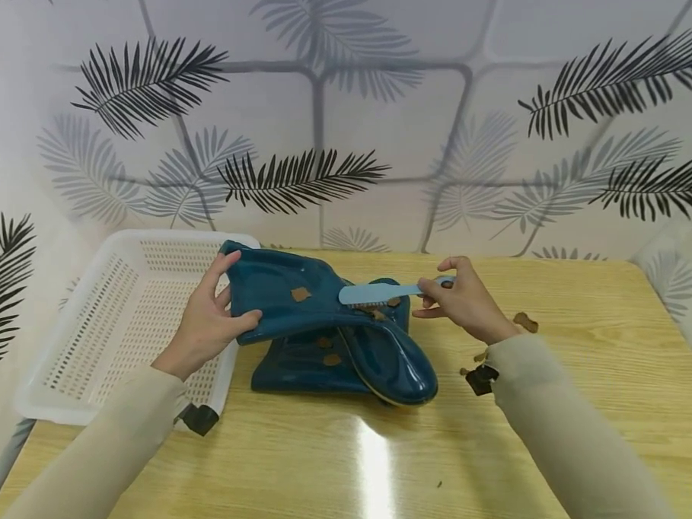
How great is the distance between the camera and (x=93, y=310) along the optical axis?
0.592 meters

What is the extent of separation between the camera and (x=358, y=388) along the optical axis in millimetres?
535

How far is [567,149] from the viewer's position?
0.596 metres

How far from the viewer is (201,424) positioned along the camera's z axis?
413 millimetres

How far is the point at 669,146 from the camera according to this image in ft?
1.955

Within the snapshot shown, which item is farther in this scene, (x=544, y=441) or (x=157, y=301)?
(x=157, y=301)

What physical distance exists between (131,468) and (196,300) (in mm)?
181

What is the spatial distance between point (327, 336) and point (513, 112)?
44.8 cm

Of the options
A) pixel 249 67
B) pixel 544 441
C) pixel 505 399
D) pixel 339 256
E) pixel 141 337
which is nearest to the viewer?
pixel 544 441

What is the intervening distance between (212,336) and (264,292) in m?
0.118

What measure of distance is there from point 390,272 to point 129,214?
50.7 cm

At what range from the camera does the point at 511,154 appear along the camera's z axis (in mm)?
606

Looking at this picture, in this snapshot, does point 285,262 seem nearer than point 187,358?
No

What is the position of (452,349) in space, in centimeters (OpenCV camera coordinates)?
(16.6, 15.7, 63.4)

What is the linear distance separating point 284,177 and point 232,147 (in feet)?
0.313

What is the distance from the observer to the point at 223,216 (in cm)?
69.8

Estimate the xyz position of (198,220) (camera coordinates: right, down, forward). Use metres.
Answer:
(-0.274, -0.079, 0.706)

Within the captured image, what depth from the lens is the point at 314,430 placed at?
555 millimetres

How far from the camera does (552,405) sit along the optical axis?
380mm

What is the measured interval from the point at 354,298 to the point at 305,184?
0.737ft

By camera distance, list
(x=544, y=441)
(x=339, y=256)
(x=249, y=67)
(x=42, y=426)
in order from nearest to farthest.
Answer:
(x=544, y=441) → (x=249, y=67) → (x=42, y=426) → (x=339, y=256)

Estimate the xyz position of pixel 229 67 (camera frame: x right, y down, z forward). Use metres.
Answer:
(-0.145, -0.265, 0.479)

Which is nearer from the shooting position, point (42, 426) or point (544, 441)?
point (544, 441)
